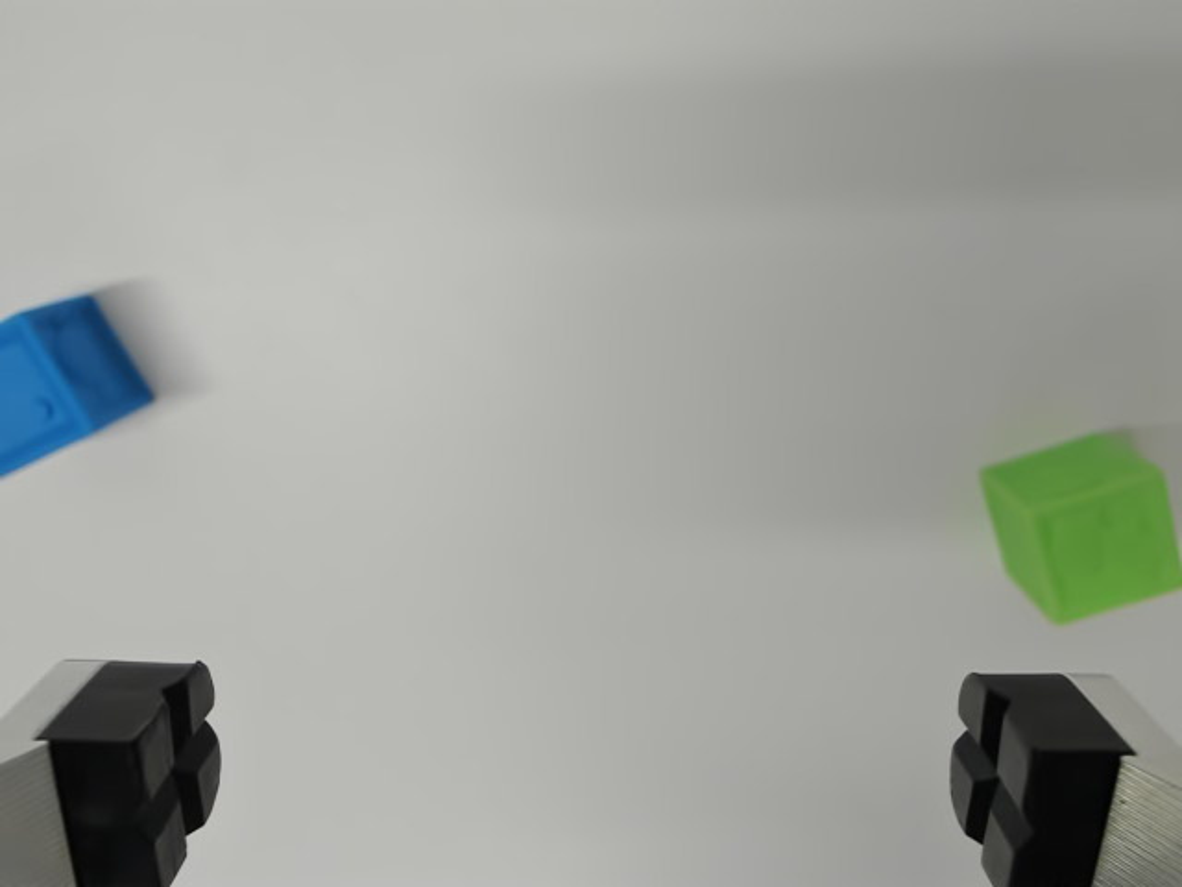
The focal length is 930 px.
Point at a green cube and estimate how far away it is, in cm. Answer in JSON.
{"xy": [1088, 525], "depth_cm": 36.6}
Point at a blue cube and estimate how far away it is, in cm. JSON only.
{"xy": [58, 385], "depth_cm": 37.7}
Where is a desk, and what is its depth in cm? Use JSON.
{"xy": [591, 335], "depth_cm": 41.2}
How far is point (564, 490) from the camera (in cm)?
43.3
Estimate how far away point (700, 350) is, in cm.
41.2
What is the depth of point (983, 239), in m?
0.394
